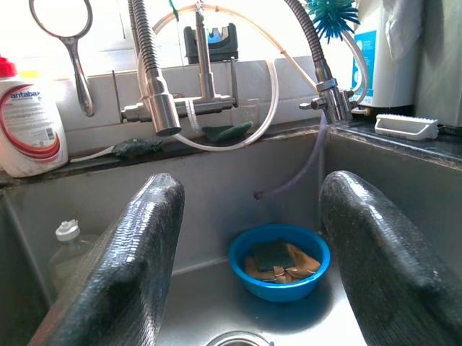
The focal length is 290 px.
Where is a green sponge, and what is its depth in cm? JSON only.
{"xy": [217, 133], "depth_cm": 48.6}
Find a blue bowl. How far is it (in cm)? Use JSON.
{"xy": [304, 238], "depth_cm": 50.0}
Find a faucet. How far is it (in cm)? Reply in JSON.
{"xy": [161, 108], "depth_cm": 24.8}
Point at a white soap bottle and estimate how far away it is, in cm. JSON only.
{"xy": [32, 140], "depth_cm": 39.5}
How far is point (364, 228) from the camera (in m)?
0.07
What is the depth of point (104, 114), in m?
0.47
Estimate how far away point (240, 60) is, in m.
0.51
